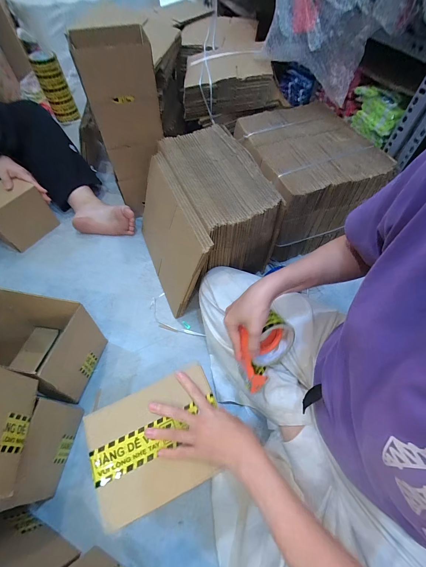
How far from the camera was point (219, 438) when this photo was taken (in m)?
0.362

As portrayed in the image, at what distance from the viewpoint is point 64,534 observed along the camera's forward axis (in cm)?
45.5

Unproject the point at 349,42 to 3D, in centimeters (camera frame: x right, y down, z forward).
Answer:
(31.2, -55.4, 59.7)

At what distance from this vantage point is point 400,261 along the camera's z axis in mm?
255

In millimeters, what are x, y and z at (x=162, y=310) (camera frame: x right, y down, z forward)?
(-136, 73, 699)

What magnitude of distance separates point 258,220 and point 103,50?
462mm

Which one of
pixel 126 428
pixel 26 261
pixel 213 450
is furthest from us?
pixel 26 261

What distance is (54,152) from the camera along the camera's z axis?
0.855m

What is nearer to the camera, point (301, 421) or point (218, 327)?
point (301, 421)

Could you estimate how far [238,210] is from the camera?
0.535 meters

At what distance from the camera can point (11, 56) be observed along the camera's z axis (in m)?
1.130

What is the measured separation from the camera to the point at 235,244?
58.0 cm

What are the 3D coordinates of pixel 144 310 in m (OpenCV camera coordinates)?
(-0.183, 0.073, 0.699)

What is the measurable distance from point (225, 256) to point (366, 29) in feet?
1.834

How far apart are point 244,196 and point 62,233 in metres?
0.604

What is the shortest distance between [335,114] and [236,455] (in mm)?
900

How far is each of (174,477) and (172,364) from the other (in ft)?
0.900

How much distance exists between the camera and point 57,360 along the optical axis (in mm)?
517

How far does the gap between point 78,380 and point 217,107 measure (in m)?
0.820

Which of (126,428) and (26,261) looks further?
(26,261)

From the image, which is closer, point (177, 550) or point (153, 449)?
point (153, 449)

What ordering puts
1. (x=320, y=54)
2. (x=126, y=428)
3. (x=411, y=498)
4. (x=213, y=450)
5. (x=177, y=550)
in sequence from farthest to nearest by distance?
1. (x=320, y=54)
2. (x=177, y=550)
3. (x=126, y=428)
4. (x=213, y=450)
5. (x=411, y=498)

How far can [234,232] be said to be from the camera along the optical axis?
544mm
